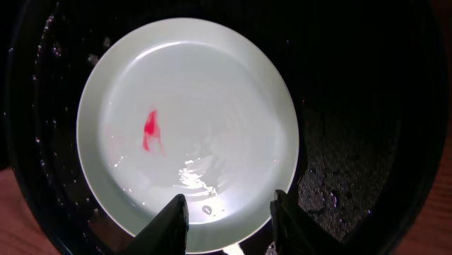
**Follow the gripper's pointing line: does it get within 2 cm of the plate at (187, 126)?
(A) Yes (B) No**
B

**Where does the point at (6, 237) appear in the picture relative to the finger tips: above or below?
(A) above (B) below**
B

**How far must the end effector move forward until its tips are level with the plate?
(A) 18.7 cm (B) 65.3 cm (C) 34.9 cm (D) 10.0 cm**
D

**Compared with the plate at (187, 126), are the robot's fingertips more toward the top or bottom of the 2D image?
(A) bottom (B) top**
A

